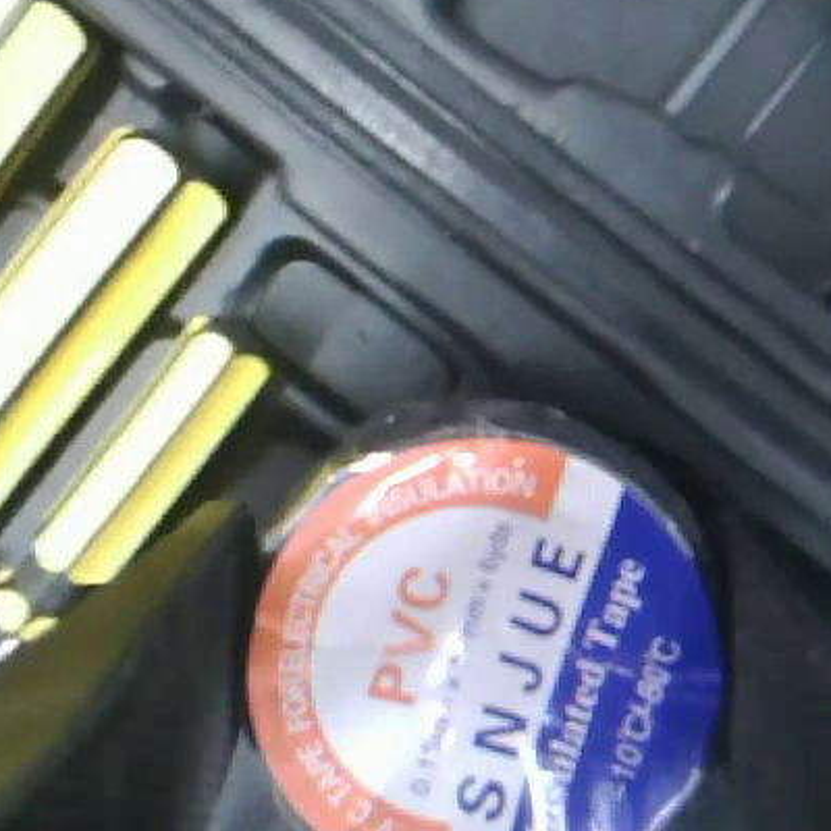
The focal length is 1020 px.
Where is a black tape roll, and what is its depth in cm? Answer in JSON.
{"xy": [472, 649], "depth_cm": 10.5}
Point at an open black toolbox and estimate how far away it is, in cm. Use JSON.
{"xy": [786, 140], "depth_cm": 15.3}
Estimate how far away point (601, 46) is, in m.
0.147
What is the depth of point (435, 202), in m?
0.132
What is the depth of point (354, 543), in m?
0.105
